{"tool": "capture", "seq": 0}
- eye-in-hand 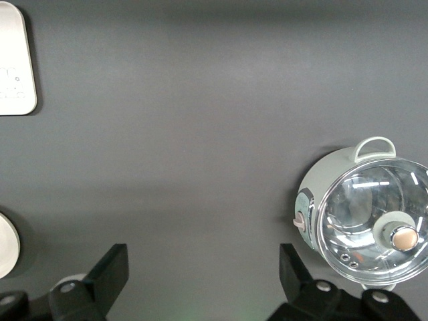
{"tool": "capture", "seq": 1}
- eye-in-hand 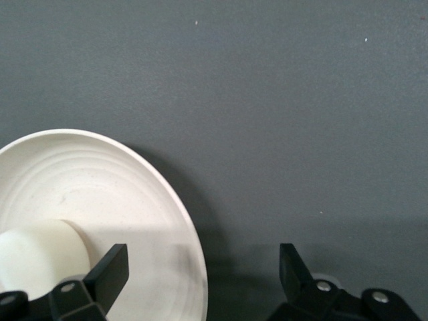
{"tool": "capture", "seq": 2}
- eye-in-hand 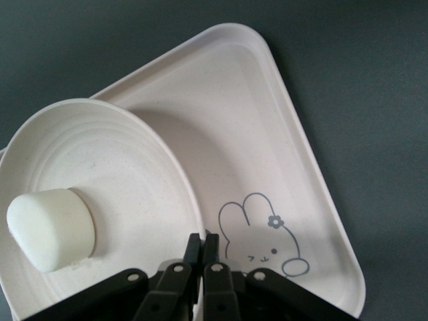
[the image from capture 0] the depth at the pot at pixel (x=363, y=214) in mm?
The depth of the pot at pixel (x=363, y=214) is 540 millimeters.
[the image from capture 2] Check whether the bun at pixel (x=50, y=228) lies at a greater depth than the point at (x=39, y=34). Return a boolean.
False
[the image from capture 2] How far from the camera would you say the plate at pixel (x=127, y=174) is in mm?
The estimated depth of the plate at pixel (x=127, y=174) from the camera is 183 millimeters.
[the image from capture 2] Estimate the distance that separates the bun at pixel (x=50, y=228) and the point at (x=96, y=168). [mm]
A straight line from the bun at pixel (x=50, y=228) to the point at (x=96, y=168) would be 49 millimeters long.
